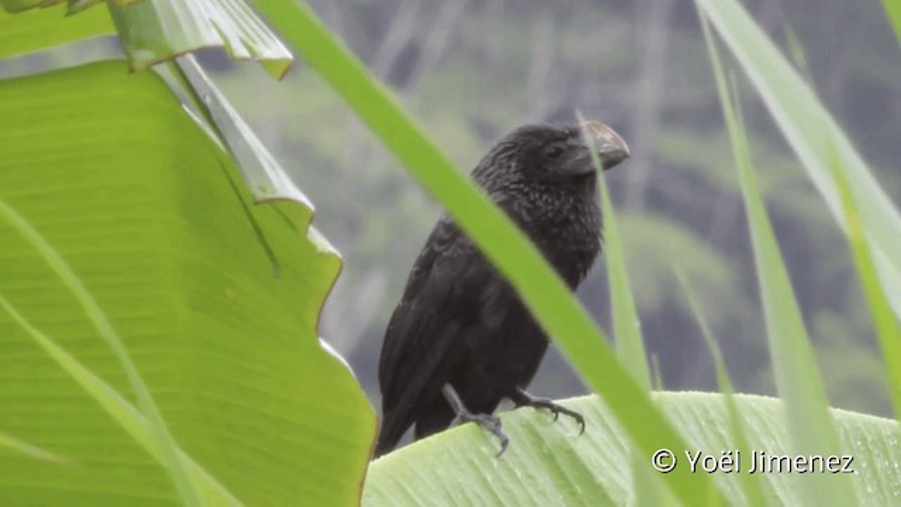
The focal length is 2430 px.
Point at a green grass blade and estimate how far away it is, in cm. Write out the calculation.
Position in the image: (622, 292)
Edges: (586, 137), (645, 387)
Apparent span = sqrt((645 - 586)**2 + (387 - 137)**2) = 257 px
Physical span ~ 10.0 cm
Depth = focal length * physical span / apparent span = 2430 * 10.0 / 257 = 94.6 cm
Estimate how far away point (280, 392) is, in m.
1.251
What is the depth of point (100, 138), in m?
1.252
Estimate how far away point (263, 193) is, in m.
1.160
